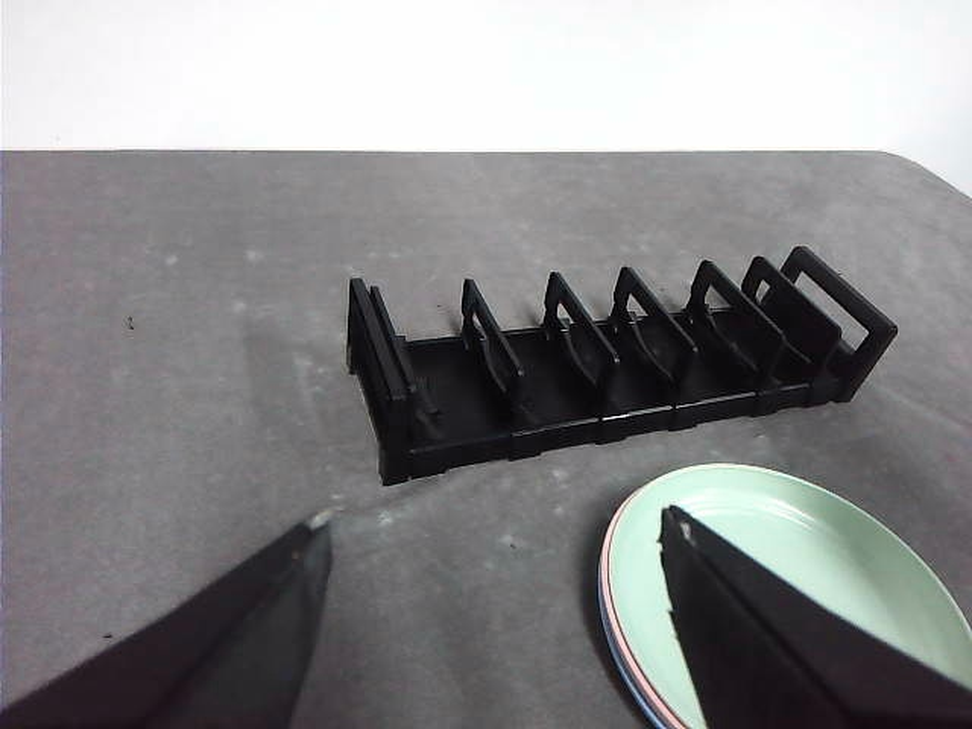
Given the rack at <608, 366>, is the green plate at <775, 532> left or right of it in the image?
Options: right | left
right

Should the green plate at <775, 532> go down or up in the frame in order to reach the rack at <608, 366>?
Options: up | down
up

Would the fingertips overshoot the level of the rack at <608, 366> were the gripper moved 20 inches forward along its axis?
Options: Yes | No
Yes

